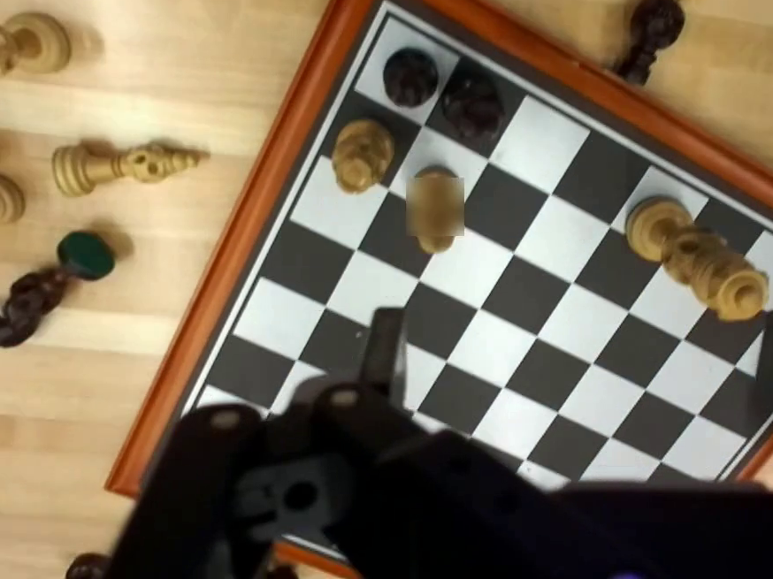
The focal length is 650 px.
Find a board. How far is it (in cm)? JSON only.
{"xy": [577, 363], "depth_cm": 39.2}
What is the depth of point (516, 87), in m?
0.336
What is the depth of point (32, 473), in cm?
42.6
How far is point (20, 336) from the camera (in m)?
0.376
